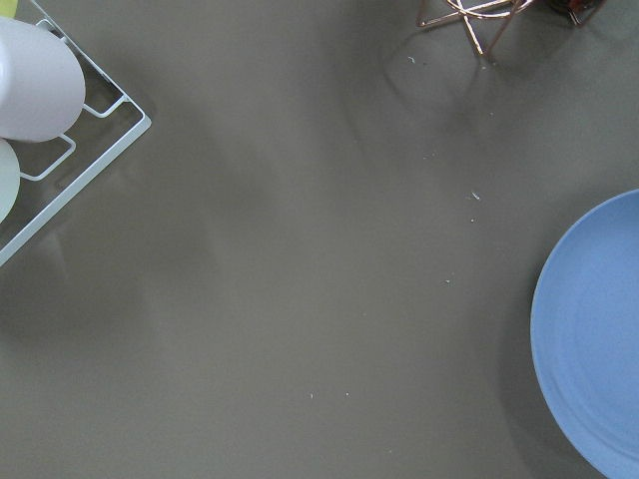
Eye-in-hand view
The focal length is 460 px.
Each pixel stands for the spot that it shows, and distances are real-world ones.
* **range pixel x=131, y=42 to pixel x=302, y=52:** 14.7 cm
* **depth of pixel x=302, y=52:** 39.5 cm
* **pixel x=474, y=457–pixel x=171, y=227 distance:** 29.1 cm
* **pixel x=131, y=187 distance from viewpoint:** 37.9 cm
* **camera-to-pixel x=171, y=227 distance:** 37.3 cm
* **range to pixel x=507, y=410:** 34.8 cm
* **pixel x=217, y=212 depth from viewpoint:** 37.4 cm
